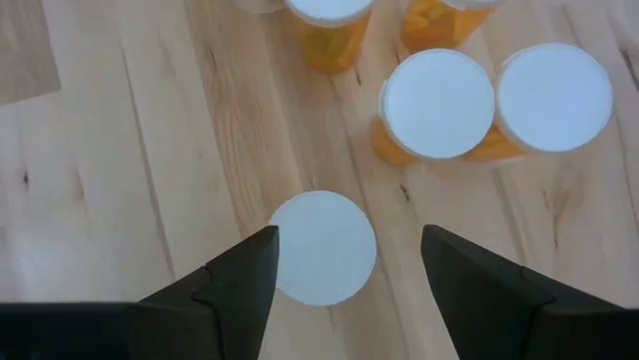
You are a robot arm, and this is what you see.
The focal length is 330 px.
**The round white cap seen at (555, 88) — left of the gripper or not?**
No.

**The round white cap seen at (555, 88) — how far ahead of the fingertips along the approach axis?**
1.5in.

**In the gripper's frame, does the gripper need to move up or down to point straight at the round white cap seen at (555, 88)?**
Up.

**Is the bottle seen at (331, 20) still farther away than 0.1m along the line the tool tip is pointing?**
No.

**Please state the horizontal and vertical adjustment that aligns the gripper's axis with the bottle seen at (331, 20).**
Left: 0.2in, up: 2.8in.

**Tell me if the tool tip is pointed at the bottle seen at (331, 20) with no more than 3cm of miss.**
No.

